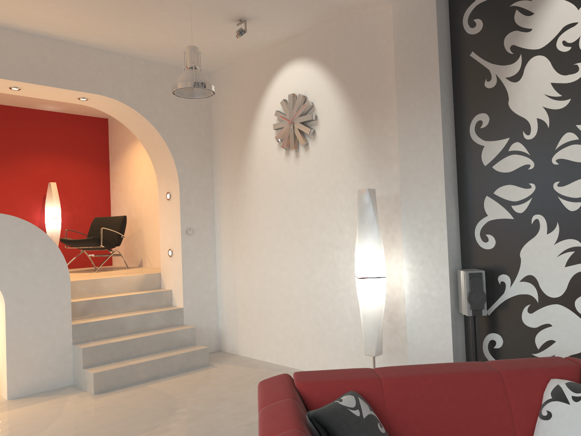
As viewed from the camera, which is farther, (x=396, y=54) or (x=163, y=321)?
(x=163, y=321)

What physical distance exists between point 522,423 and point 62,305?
4.30 meters

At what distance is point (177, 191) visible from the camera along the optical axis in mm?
6063

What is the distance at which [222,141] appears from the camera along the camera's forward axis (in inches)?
245

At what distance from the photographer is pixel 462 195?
3.96m

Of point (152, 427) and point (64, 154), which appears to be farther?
point (64, 154)

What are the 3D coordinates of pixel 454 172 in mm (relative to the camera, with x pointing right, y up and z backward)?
(1296, 356, -3970)

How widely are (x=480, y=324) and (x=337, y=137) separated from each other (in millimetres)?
2148

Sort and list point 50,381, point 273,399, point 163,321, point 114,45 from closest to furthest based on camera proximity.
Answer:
1. point 273,399
2. point 50,381
3. point 114,45
4. point 163,321

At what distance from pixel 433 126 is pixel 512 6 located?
39.5 inches

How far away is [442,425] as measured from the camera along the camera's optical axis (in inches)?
91.4

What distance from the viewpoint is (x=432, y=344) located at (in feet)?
12.9

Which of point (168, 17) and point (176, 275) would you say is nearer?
point (168, 17)

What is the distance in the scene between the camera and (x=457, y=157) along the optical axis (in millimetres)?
3994

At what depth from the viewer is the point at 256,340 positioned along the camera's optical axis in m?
5.80

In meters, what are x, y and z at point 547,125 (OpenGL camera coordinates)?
(1.79, 0.65, -3.51)

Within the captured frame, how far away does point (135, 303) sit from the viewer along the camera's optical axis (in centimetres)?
584

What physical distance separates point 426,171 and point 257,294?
263 centimetres

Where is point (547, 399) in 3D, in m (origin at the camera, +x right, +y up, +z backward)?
(1.18, -0.83, -2.31)

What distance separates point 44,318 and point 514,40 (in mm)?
4792

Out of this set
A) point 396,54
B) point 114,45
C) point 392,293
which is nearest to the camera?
point 396,54

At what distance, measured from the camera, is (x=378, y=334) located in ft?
13.4

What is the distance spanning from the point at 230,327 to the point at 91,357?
1709mm
